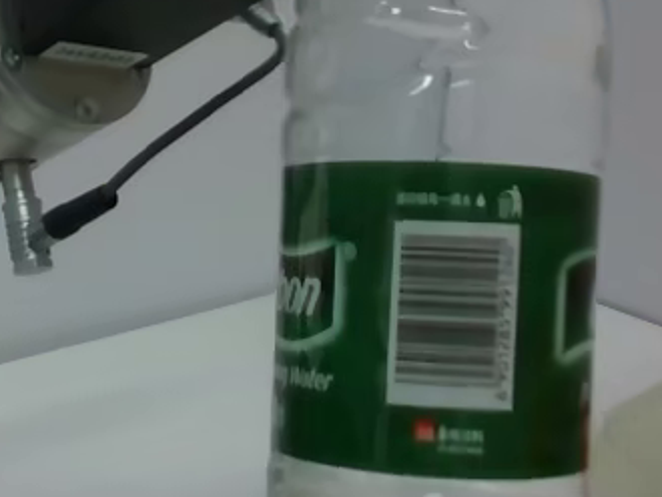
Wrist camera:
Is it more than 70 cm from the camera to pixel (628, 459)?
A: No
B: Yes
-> A
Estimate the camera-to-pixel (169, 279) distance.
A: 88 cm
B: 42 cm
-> A
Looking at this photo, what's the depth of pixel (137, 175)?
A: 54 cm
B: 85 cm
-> B
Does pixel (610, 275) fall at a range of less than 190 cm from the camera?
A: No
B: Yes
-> B
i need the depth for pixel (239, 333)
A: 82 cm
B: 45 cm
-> A
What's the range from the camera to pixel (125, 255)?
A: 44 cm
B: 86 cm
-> B
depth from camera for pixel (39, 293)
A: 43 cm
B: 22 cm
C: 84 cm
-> C
